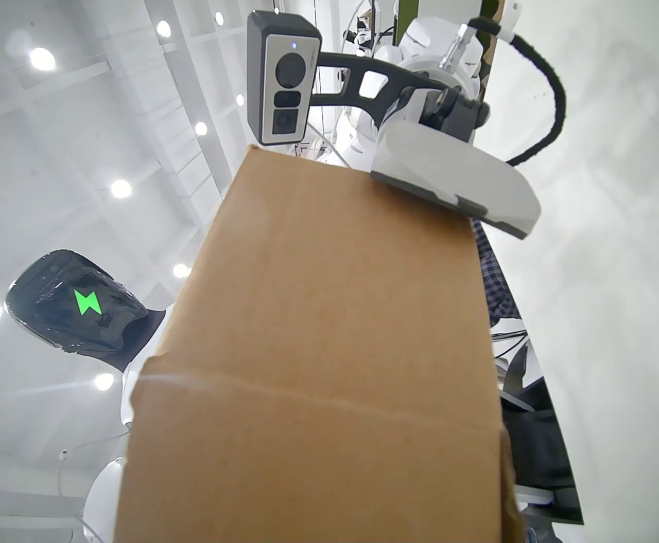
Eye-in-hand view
<question>Which is closer to where the photo was taken from, the spot at pixel <227, 150> or the spot at pixel <523, 93>?</question>
<answer>The spot at pixel <523, 93>.</answer>
<question>What is the distance between the camera and the spot at pixel <125, 75> in meters? No need to be exact.</question>
<answer>3.3 meters.</answer>
<question>In this image, is the spot at pixel <347, 501> over 0.02 meters away from the camera?</question>
<answer>Yes.</answer>
<question>How far is the spot at pixel <125, 184> located from the spot at pixel <95, 384> in meters? No need to be exact.</question>
<answer>3.0 meters.</answer>
